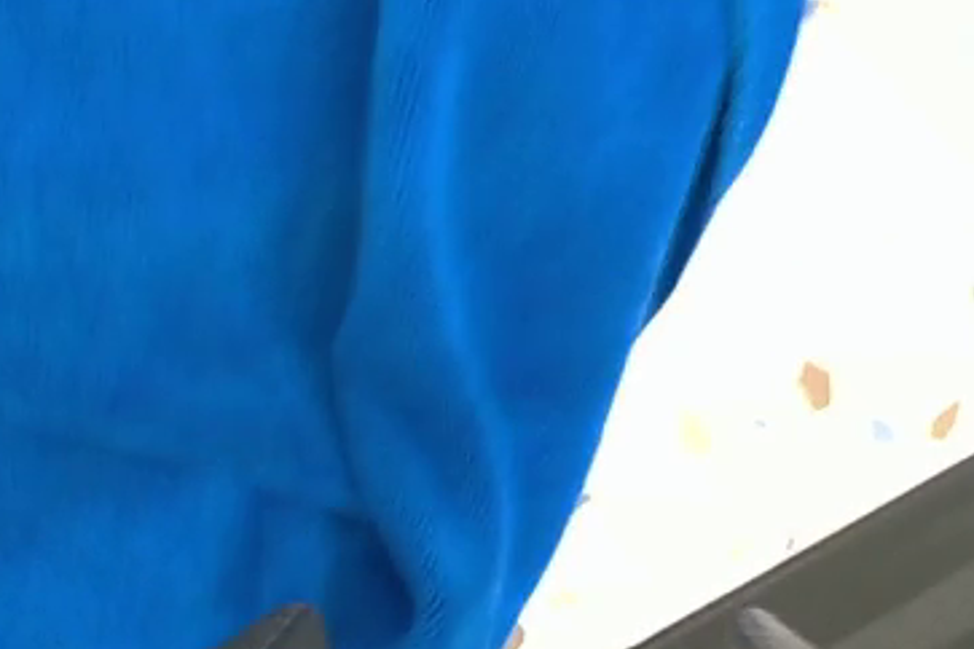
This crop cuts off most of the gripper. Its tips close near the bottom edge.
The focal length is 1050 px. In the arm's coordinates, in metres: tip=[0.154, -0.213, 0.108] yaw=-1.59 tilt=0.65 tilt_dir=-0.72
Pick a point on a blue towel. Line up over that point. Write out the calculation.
Blue towel: at (234, 248)
Where the gripper would land: (377, 460)
Gap right in the picture ~ -0.022 m
Gap up in the picture ~ 0.042 m
Picture right, in the arm's axes = (cos(yaw), sin(yaw)) = (cos(-1.59), sin(-1.59)) = (-0.019, -1.000)
Picture up, in the arm's axes = (-sin(yaw), cos(yaw)) = (1.000, -0.019)
Move = gap right * picture right + gap up * picture up = -0.022 * (-0.019, -1.000) + 0.042 * (1.000, -0.019) = (0.042, 0.021) m
Target = tip + move = (0.154, -0.213) + (0.042, 0.021) = (0.196, -0.192) m
Length of the move = sqrt(0.042**2 + 0.021**2) = 0.047 m
Lined up to begin with (within 0.02 m)? 0.047 >= 0.02, so no
